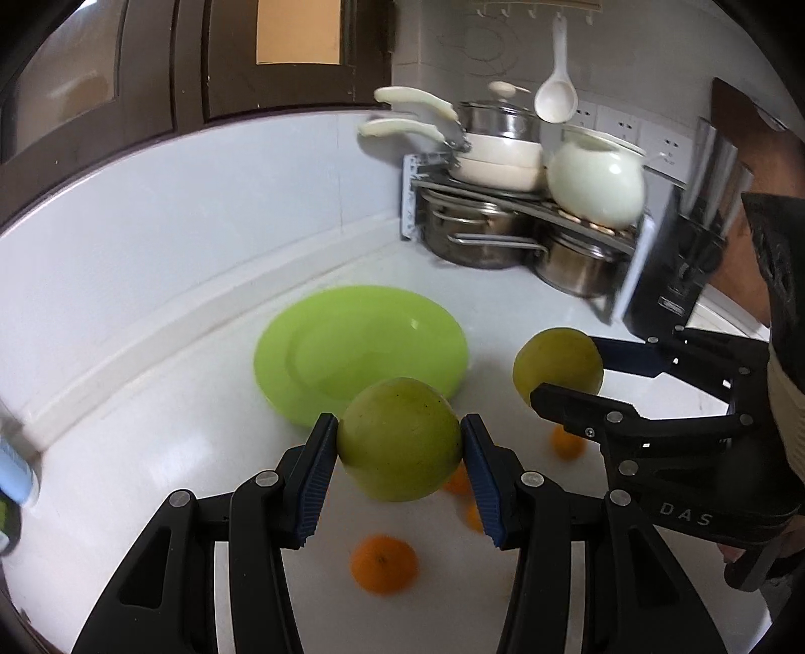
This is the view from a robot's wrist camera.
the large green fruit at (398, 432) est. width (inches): 1.7
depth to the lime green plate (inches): 13.4
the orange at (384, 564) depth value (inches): 5.7
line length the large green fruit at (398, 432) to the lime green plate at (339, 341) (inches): 10.0
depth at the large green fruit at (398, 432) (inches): 3.8
